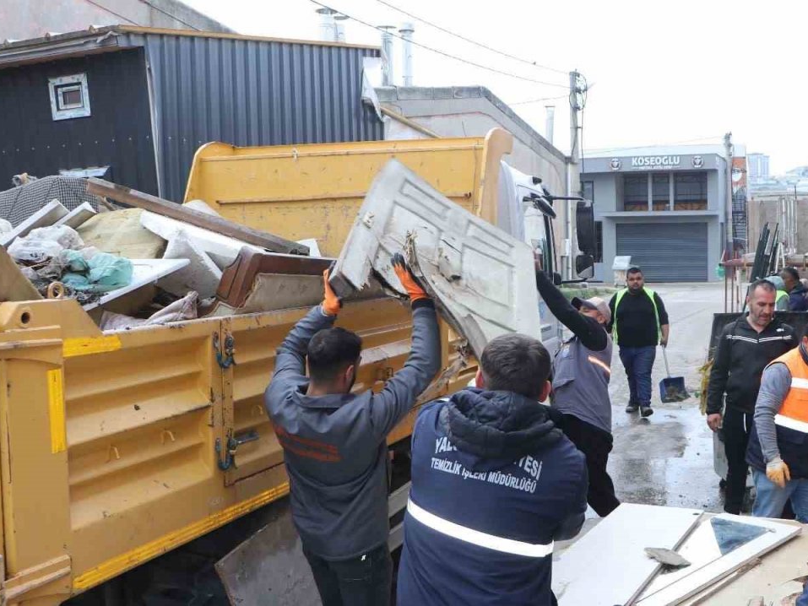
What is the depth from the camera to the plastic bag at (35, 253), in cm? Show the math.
Edge pixels: (7, 249), (59, 253)
True size across the view ≈ 18.4 cm
Size in the image = √((59 − 7)² + (253 − 249)²) = 52 px
Focal length ≈ 840 px
Depth = focal length × true size ÷ size in the image = 840 × 18.4 ÷ 52 = 297.2 cm
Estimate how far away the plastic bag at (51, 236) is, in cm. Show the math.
Edge pixels: (28, 232), (84, 245)
True size across the view ≈ 22.2 cm
Size in the image = √((84 − 28)² + (245 − 232)²) = 57 px
Depth = focal length × true size ÷ size in the image = 840 × 22.2 ÷ 57 = 327.2 cm
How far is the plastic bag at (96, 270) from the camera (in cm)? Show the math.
Edge pixels: (62, 270), (133, 270)
True size across the view ≈ 25.2 cm
Size in the image = 133 − 62 = 71 px
Depth = focal length × true size ÷ size in the image = 840 × 25.2 ÷ 71 = 298.1 cm
